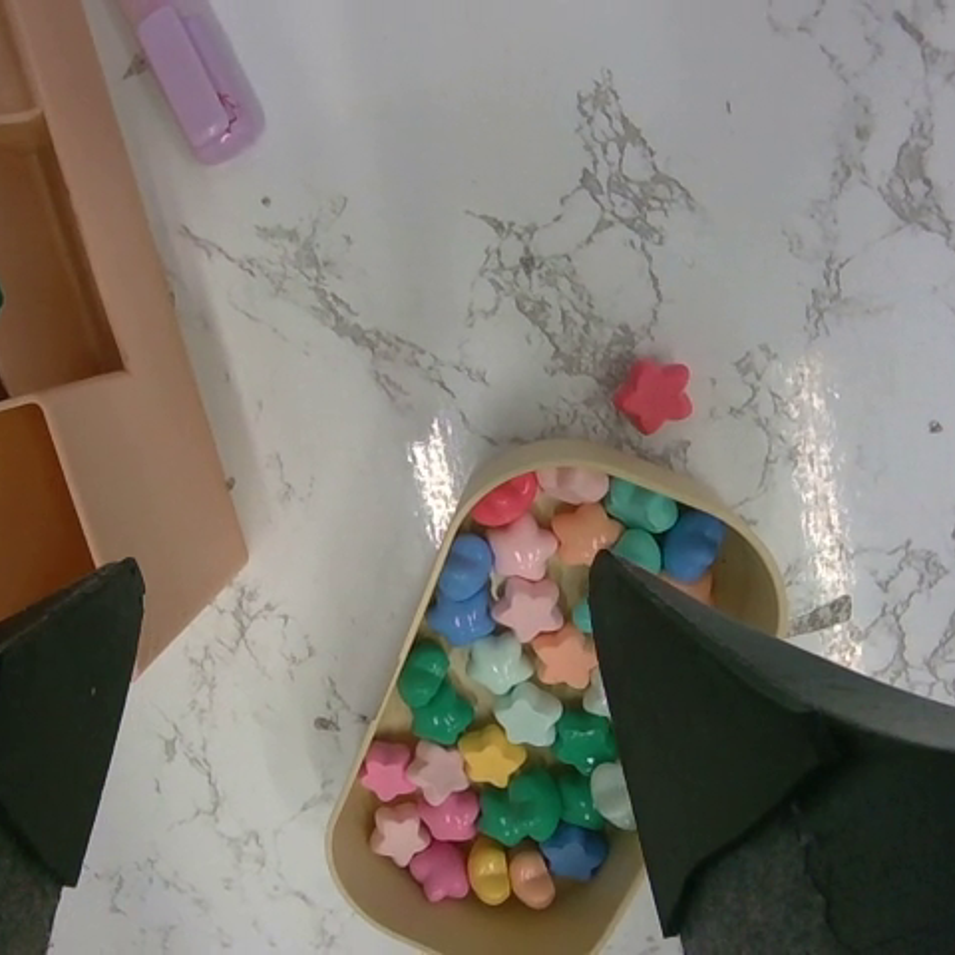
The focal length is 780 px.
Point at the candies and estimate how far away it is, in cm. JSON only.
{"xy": [530, 697], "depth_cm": 27.1}
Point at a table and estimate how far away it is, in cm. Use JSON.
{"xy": [520, 197], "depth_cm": 24.7}
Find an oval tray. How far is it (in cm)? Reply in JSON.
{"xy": [349, 878], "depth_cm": 28.3}
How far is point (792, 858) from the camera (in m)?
0.078
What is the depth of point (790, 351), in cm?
24.2
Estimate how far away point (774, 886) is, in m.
0.082
